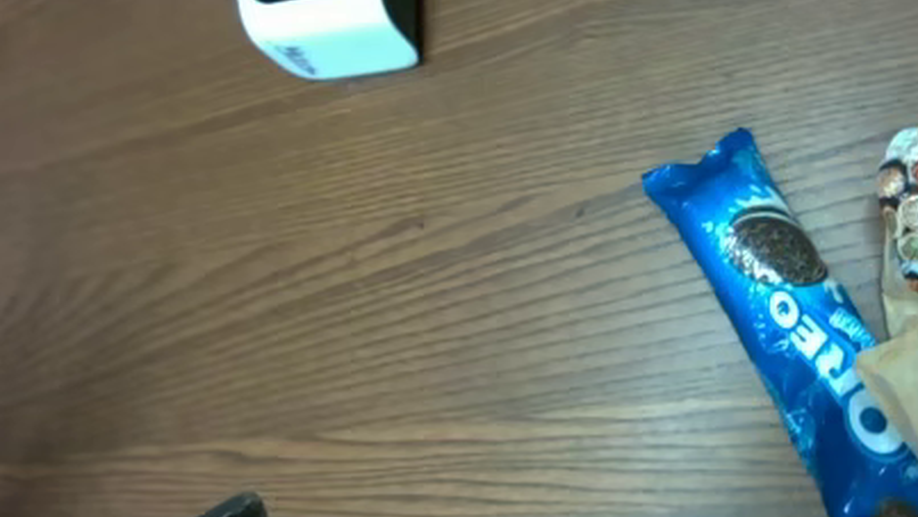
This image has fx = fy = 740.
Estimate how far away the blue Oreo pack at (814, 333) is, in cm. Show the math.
True size: about 5.0 cm
Edges: (756, 366), (854, 312)
Size in pixels = sqrt((854 - 756)^2 + (366 - 312)^2) = 112 px
Distance from the camera = focal length * true size / size in pixels = 740 * 5.0 / 112 = 33.0 cm
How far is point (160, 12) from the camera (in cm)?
51.3
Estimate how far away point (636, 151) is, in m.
0.40
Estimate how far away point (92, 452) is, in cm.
49.6
